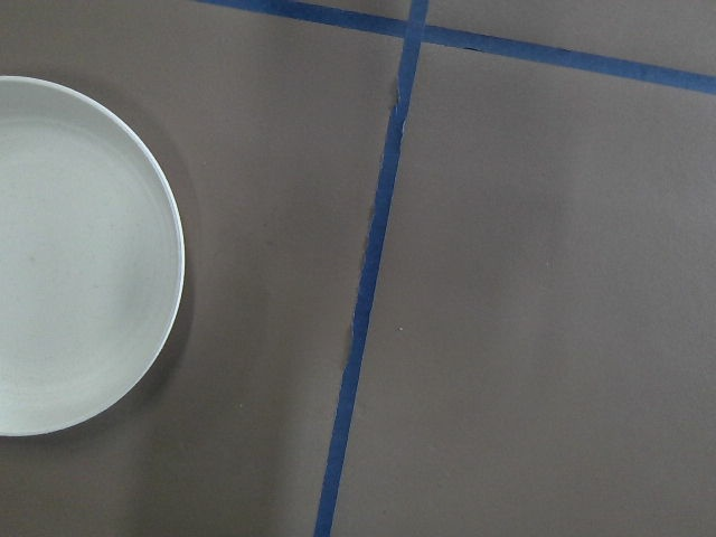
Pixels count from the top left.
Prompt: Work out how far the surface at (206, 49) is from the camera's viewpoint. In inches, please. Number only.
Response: 12.2

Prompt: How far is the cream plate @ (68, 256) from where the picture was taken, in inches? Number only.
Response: 12.4

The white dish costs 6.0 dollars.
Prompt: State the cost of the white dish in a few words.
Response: 6.0 dollars

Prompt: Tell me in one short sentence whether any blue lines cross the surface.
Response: Yes, blue lines cross the surface.

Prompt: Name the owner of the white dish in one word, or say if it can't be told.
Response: Unknown

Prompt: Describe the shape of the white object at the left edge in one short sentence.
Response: It looks round, though part of it is cut off by the edge of the photo.

